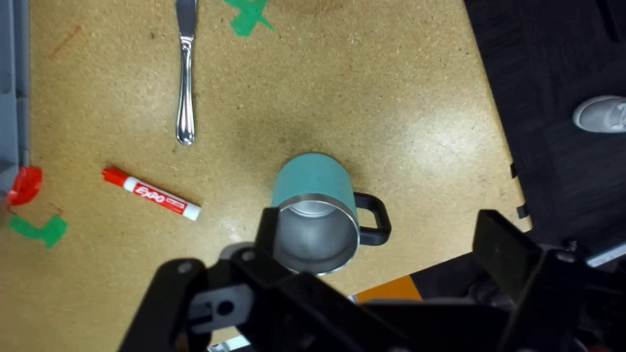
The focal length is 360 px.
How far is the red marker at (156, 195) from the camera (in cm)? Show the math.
Actual size ≈ 12.4 cm
Endpoints: (103, 171), (198, 214)
Size in the image = √((198 - 103)² + (214 - 171)²) = 104 px
Depth = focal length · actual size / size in the image = 360 · 12.4 / 104 = 42.9 cm
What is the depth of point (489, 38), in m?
1.10
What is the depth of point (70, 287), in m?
0.55
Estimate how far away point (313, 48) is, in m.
0.38
